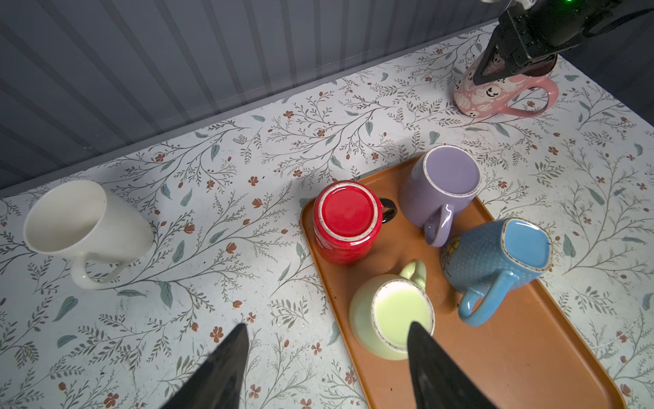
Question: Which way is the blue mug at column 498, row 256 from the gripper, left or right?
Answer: Right.

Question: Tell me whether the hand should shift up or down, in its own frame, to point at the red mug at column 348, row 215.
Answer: Down.

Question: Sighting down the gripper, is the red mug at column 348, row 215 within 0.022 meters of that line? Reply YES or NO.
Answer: NO.

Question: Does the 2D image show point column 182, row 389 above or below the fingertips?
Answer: Below.

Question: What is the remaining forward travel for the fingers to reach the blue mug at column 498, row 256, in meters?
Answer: Around 0.124 meters.

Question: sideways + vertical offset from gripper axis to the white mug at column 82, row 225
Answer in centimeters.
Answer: Left by 31.6 centimeters, down by 6.8 centimeters.

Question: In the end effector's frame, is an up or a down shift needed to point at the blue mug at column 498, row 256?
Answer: Down.

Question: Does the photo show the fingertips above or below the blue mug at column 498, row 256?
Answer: Below.

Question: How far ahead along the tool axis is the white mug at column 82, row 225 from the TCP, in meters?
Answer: Around 0.199 meters.

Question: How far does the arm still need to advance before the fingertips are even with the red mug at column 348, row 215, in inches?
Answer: Around 6.7 inches.

